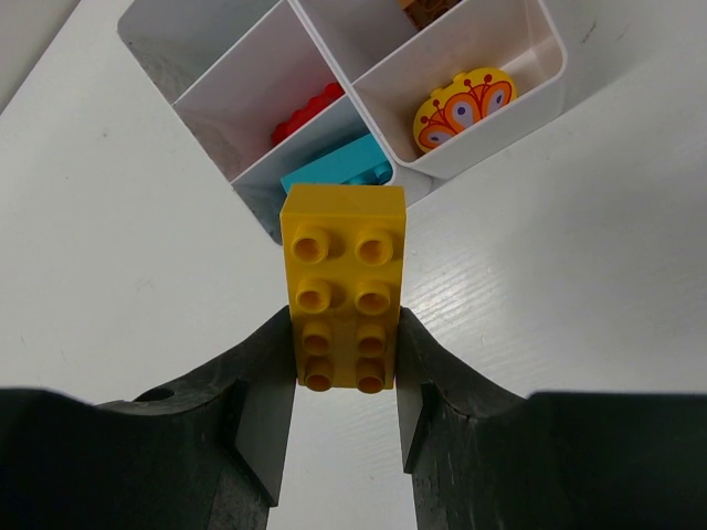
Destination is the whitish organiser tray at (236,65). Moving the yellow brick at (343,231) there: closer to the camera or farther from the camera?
farther
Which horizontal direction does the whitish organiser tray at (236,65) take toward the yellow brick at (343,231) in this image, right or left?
right
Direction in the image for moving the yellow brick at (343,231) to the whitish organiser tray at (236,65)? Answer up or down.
up
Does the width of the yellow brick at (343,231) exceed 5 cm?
no
